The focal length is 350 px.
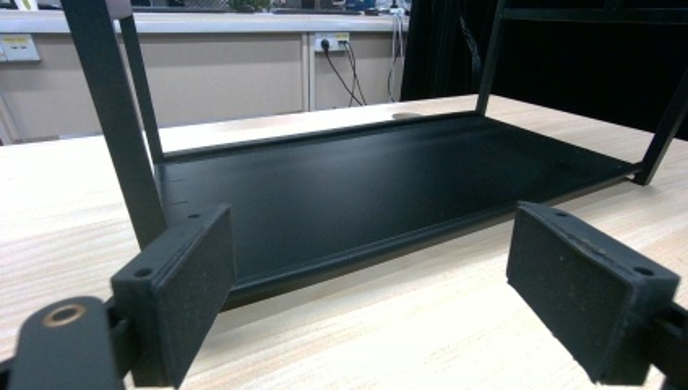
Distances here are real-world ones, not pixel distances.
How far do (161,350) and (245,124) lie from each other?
39.7cm

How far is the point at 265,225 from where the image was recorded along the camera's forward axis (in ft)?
0.714

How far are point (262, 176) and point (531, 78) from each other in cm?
113.6

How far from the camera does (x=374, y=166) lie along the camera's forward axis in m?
0.307

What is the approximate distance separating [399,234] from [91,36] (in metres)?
0.168

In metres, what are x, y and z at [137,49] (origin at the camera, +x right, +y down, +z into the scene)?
(-0.157, -0.111, 0.268)

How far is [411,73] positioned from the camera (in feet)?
5.230

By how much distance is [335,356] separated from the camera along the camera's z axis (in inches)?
5.79

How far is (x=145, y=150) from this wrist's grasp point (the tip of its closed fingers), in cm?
8.0

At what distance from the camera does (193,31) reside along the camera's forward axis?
127.5cm

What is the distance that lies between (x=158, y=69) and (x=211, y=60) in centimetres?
19.8

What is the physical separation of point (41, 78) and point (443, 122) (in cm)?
136.9

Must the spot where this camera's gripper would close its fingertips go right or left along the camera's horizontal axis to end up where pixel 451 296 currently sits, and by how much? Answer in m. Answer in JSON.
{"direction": "right", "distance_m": 0.046}

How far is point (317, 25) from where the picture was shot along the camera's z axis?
1502 mm

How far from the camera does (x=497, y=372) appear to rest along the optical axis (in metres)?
0.143

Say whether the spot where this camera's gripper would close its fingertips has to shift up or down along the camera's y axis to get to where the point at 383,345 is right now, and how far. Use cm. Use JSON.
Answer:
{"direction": "down", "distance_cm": 5.9}

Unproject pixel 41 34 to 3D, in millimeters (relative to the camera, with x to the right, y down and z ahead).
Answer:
(-957, -508, 1113)

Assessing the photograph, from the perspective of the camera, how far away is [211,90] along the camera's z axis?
1.434m

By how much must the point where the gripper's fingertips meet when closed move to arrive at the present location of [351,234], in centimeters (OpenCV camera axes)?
(-0.5, 1.7, 9.6)

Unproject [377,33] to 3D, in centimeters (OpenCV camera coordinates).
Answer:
(16.8, -76.9, 167.3)

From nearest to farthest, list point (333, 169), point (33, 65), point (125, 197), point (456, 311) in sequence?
point (125, 197) < point (456, 311) < point (333, 169) < point (33, 65)

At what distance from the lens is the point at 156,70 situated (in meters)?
1.311

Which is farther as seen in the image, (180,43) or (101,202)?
(180,43)

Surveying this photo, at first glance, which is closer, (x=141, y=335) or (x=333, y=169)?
(x=141, y=335)

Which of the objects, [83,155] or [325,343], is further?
[83,155]

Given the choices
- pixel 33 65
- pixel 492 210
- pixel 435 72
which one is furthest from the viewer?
pixel 435 72

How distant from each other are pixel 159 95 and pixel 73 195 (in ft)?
4.133
